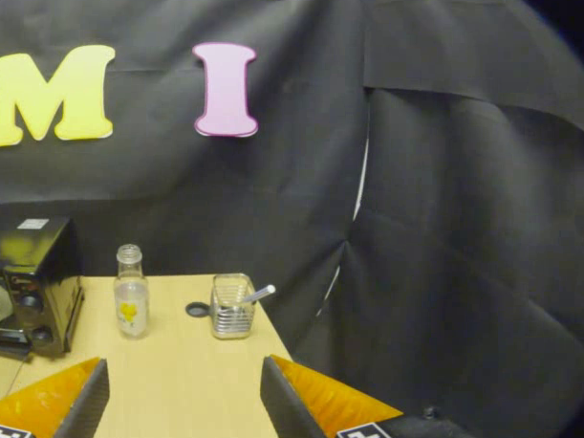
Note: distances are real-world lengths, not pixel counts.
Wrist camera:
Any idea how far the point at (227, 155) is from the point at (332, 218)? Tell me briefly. Somewhere around 0.415 metres.
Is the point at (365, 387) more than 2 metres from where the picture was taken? no
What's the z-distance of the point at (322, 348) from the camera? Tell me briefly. The point at (322, 348) sits about 1.080 metres away.
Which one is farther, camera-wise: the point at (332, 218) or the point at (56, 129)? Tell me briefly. It would be the point at (332, 218).
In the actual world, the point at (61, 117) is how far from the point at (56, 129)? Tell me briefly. ~0.040 metres
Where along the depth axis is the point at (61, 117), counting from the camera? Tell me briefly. 0.567 metres, roughly.
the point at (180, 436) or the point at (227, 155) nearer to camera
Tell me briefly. The point at (180, 436) sits closer.
